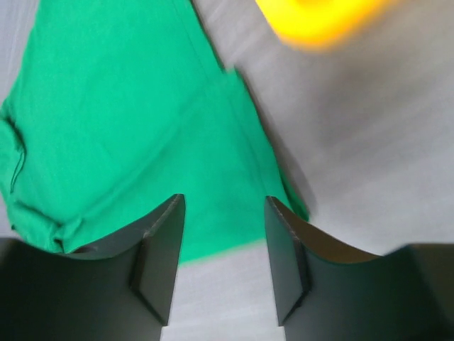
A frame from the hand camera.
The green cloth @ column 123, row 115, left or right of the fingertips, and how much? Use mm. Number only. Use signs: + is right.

-100

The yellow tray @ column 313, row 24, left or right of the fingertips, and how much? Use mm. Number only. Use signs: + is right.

+33

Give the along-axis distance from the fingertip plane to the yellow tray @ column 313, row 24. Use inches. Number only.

0.8

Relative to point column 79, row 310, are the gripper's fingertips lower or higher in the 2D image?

higher

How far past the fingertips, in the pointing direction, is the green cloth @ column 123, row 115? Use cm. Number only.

13.3

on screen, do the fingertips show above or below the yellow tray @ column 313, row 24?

below

